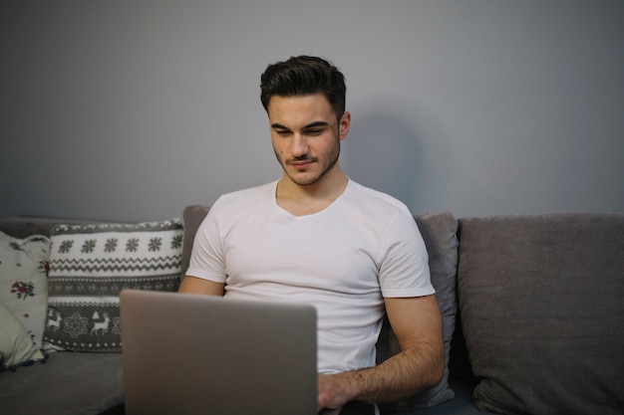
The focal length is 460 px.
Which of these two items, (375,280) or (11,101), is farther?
(11,101)

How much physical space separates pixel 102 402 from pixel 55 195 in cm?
121

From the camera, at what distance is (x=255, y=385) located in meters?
0.75

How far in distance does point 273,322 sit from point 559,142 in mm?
1276

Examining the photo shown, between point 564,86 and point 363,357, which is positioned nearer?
point 363,357

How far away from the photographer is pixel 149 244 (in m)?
1.61

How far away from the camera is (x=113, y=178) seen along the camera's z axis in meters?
2.04

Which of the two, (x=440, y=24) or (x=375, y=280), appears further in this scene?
(x=440, y=24)

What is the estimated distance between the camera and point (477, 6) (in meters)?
1.56

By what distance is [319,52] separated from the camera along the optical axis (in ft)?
5.58

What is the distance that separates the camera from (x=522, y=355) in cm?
121

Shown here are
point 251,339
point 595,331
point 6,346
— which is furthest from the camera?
point 6,346

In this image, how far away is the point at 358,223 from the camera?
125 centimetres

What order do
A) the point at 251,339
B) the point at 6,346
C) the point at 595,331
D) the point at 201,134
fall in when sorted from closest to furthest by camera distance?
the point at 251,339, the point at 595,331, the point at 6,346, the point at 201,134

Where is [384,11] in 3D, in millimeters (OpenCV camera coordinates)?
(255, -694, 1634)

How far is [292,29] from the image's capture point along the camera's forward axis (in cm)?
173

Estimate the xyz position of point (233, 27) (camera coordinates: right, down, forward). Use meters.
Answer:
(-0.30, -0.70, 1.80)

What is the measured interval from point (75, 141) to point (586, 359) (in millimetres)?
2090

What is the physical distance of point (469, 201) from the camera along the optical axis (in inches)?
64.4

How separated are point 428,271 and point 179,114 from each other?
1.22 meters

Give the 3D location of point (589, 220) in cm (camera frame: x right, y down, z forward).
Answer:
(78, 4, 129)

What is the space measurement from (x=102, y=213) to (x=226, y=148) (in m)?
0.69

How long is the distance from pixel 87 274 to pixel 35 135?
92 centimetres
